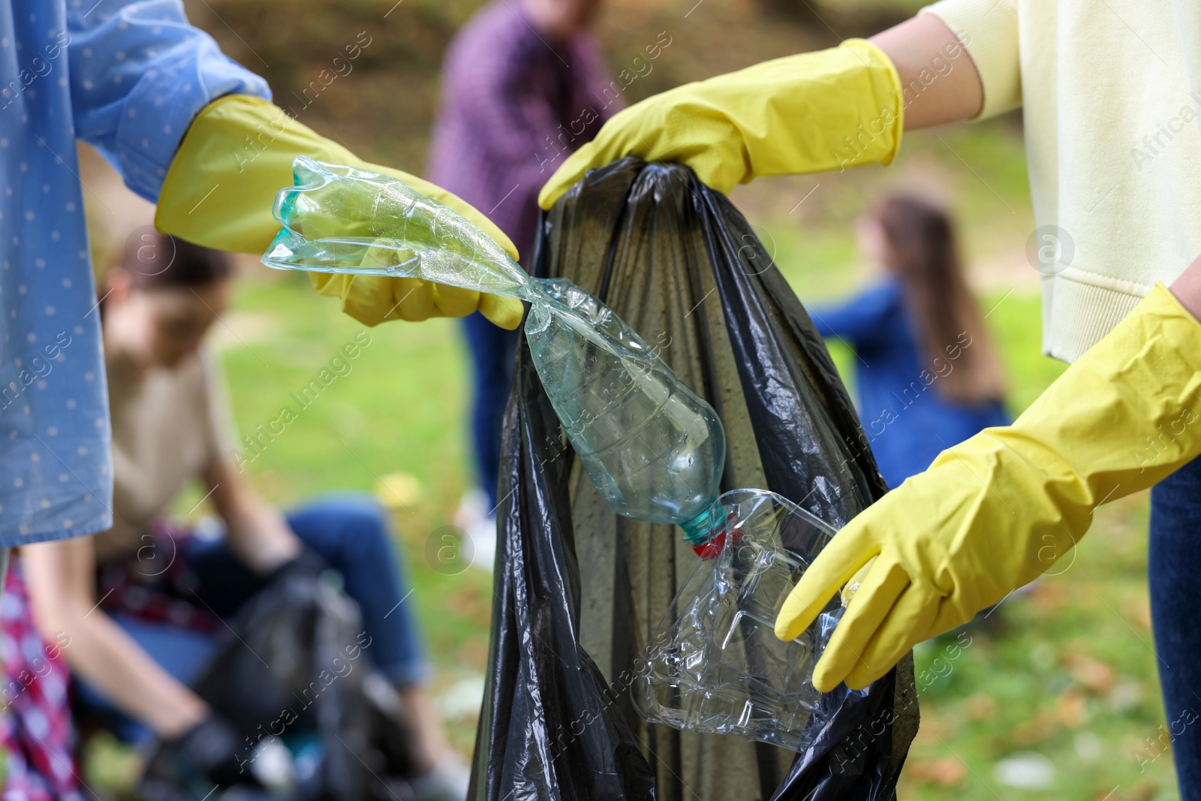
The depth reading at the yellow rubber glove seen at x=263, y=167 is 88 centimetres.
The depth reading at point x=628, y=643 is 87 centimetres.
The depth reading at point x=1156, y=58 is 82 centimetres.
